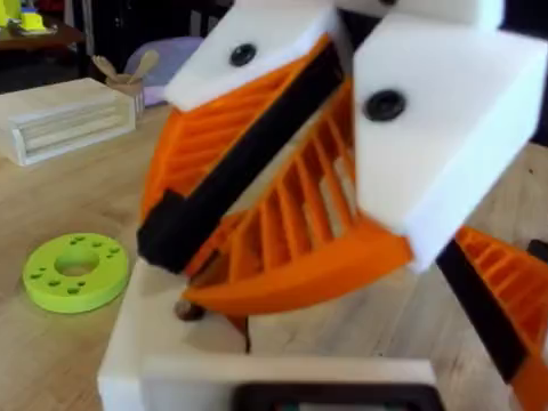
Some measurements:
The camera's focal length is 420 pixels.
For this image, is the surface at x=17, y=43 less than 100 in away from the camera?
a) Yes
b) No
a
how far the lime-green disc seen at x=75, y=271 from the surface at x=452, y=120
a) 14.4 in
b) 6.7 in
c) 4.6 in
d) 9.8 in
a
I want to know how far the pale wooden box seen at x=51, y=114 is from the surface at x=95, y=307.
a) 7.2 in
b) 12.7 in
b
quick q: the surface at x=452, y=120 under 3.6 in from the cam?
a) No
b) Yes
a
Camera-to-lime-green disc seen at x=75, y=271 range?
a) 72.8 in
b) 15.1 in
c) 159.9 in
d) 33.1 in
b
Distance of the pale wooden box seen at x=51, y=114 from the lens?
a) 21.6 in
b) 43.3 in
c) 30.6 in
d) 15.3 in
a
